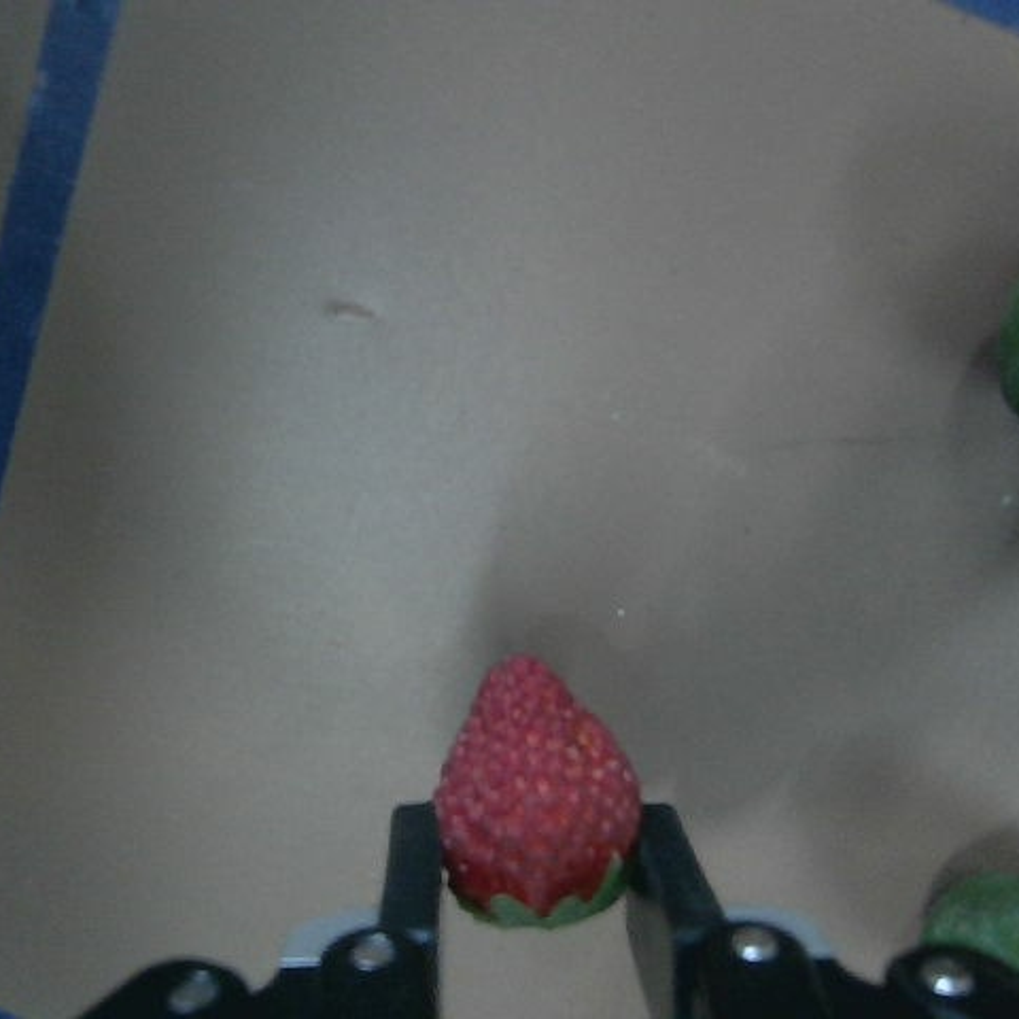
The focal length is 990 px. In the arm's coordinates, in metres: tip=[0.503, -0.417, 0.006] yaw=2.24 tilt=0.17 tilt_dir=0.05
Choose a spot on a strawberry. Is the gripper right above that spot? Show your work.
Strawberry: at (538, 790)
Spot straight below the gripper: (536, 829)
Offset right in the picture ≈ 0.001 m
Offset up in the picture ≈ 0.024 m
Picture right, in the arm's axes = (cos(yaw), sin(yaw)) = (cos(2.24), sin(2.24)) = (-0.620, 0.784)
Picture up, in the arm's axes = (-sin(yaw), cos(yaw)) = (-0.784, -0.620)
Move = offset right × picture right + offset up × picture up = 0.001 × (-0.620, 0.784) + 0.024 × (-0.784, -0.620) = (-0.019, -0.014) m
Goal = tip + move = (0.503, -0.417) + (-0.019, -0.014) = (0.484, -0.431) m
Distance to move = √((-0.019)² + (-0.014)²) = 0.024 m
Lined up (within 0.02 m)? 0.024 ≥ 0.02, so no
